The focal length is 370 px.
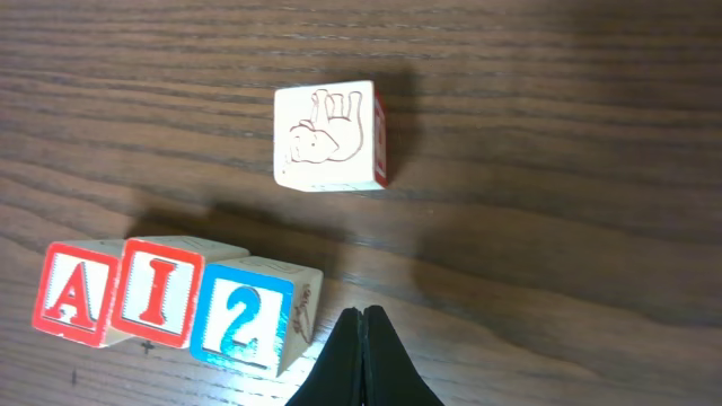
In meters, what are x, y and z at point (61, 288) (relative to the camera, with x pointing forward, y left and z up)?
(0.120, 0.098, -0.029)

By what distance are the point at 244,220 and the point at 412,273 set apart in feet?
0.220

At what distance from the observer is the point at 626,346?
0.370 feet

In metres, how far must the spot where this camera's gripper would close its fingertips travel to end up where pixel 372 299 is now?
0.035

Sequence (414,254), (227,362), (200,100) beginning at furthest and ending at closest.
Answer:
(200,100)
(414,254)
(227,362)

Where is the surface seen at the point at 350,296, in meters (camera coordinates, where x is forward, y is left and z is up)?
(0.131, 0.003, -0.034)

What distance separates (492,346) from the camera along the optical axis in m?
0.121

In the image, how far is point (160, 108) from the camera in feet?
0.506

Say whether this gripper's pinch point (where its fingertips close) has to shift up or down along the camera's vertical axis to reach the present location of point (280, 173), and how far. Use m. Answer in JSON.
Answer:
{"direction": "up", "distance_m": 0.043}

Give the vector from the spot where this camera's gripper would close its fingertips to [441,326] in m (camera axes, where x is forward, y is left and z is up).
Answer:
(0.029, -0.029, -0.008)

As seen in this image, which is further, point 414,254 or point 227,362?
point 414,254

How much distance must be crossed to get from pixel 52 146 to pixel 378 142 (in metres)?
0.155

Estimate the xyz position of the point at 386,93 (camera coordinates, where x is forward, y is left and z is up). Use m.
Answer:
(0.135, -0.011, 0.040)

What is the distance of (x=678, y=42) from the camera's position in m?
0.117

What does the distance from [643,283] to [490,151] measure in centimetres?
6.2

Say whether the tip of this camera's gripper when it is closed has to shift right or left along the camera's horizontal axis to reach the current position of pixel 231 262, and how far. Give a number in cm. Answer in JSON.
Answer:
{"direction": "left", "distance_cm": 4.1}

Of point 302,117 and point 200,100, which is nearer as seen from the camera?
point 302,117

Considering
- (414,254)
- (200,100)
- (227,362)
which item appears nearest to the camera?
(227,362)

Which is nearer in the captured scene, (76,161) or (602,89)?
(602,89)

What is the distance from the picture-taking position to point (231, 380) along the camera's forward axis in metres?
0.138

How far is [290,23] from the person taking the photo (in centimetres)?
14.5

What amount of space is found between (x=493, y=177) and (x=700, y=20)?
8.0cm

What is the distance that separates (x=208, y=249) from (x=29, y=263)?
106 mm

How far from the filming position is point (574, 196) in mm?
119

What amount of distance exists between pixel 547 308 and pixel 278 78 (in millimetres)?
128

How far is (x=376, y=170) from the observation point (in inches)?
4.24

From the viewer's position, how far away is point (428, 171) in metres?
0.129
